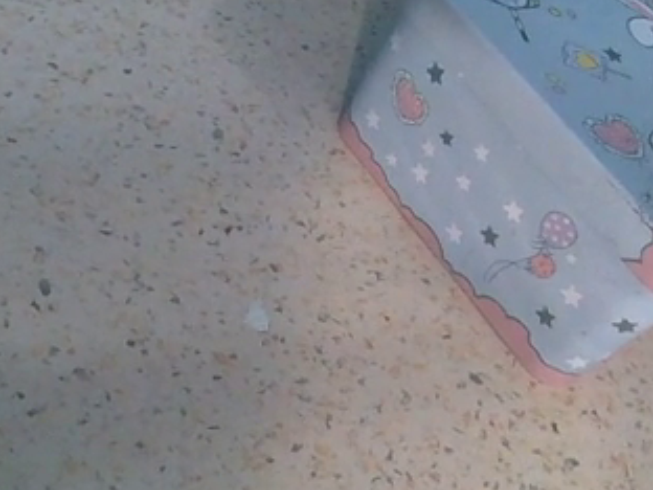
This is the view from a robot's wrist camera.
(1) Which one is more distant from the lens: the surface at <197, 480> or the surface at <637, 470>?
Solution: the surface at <637, 470>
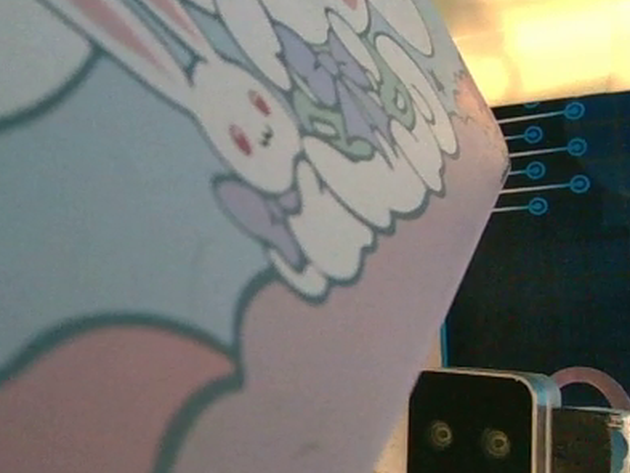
(2) Which one is more distant from the lens: the surface at <534, 393> or the surface at <513, 214>?
Solution: the surface at <513, 214>
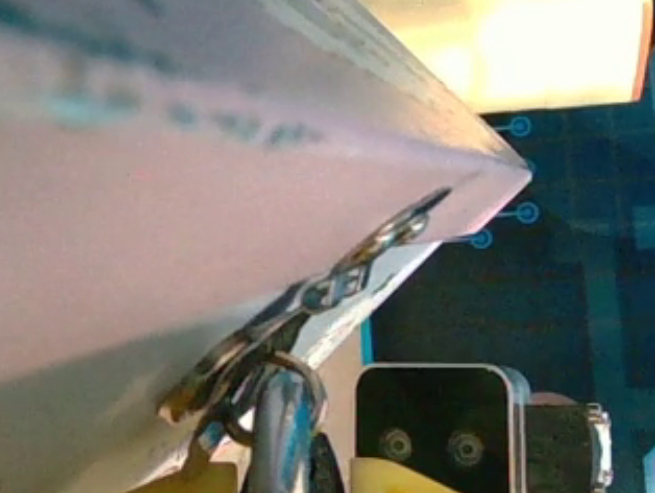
(3) Which one is more distant from the lens: the surface at <633, 61> or the surface at <612, 312>?
Solution: the surface at <612, 312>
